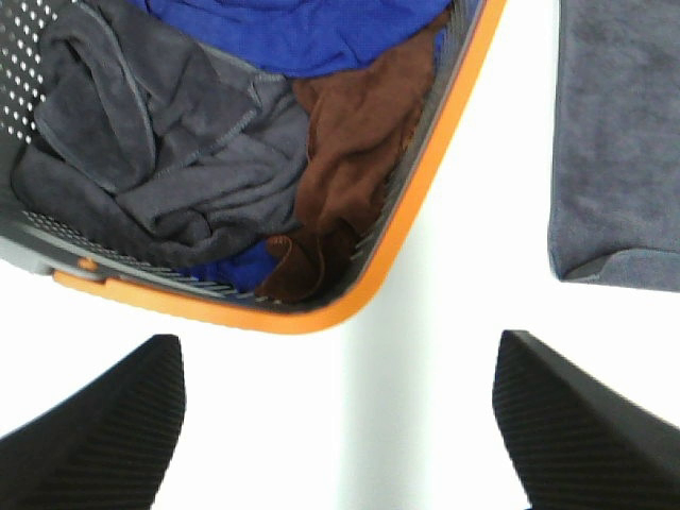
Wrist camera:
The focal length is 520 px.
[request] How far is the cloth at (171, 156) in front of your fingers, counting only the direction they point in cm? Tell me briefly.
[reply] About 27.1 centimetres, forward only.
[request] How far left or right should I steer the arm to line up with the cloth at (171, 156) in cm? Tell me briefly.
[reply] Estimate: 11.5 centimetres left.
